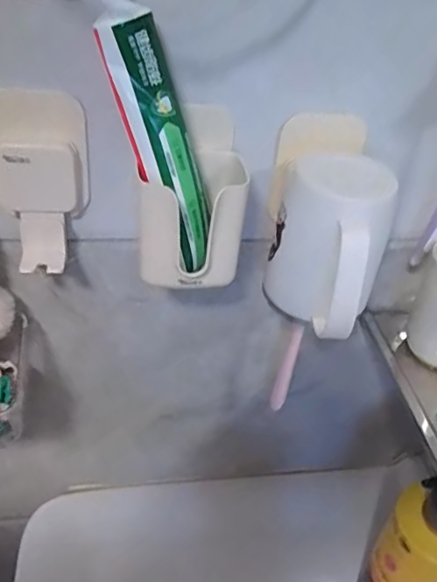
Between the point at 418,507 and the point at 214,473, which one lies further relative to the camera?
the point at 214,473

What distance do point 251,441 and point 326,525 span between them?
5.15 inches

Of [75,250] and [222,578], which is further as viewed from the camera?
[222,578]

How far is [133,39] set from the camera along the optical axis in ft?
1.137

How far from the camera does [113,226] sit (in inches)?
18.28

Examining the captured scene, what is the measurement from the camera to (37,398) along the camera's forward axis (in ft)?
1.857

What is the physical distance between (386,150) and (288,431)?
33.3cm

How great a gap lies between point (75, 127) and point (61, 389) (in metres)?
0.274

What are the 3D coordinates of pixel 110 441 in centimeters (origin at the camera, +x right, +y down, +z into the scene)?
(-11.9, 16.7, 62.1)

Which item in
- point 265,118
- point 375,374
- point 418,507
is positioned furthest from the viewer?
point 375,374

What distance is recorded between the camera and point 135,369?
0.563 meters

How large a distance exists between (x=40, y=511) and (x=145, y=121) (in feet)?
1.557

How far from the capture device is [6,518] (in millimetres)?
683

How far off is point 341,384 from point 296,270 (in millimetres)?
248

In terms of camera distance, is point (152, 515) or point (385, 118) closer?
point (385, 118)

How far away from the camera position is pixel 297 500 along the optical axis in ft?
2.142

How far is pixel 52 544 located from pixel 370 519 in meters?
0.361

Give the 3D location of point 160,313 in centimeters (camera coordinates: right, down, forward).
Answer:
(-5.3, 2.1, 52.3)

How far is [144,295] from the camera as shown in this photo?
51.1 centimetres

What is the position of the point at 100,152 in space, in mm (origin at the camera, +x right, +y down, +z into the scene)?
(-88, -102, 427)

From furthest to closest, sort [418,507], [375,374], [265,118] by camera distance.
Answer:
[375,374], [418,507], [265,118]

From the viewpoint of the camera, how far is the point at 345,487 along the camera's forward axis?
26.29 inches

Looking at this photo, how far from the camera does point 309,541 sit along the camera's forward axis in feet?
2.096
